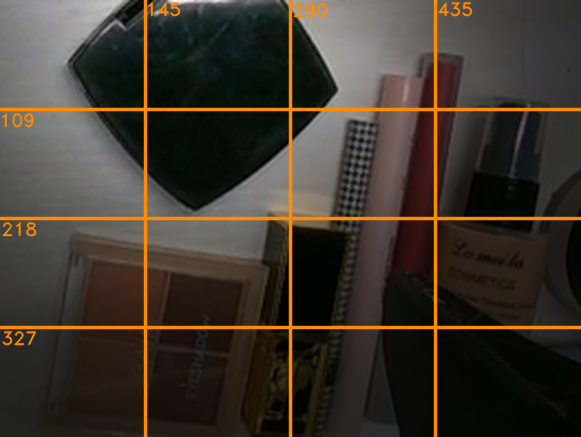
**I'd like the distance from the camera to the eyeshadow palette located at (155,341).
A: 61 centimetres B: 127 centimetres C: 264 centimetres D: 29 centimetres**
D

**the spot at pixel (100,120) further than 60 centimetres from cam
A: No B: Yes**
A

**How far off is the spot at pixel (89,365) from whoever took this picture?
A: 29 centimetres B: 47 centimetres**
A

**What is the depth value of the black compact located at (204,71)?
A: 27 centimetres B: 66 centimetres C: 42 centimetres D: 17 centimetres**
A

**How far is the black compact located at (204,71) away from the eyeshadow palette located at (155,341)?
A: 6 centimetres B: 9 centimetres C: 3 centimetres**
B

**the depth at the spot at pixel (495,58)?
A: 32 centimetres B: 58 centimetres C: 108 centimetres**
A

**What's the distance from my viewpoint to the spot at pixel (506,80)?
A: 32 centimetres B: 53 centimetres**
A

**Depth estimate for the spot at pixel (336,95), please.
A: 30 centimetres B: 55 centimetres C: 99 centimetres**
A

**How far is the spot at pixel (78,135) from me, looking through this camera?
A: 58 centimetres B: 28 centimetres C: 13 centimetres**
B

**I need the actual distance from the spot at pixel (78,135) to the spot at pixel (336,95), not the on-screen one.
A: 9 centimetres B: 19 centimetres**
A

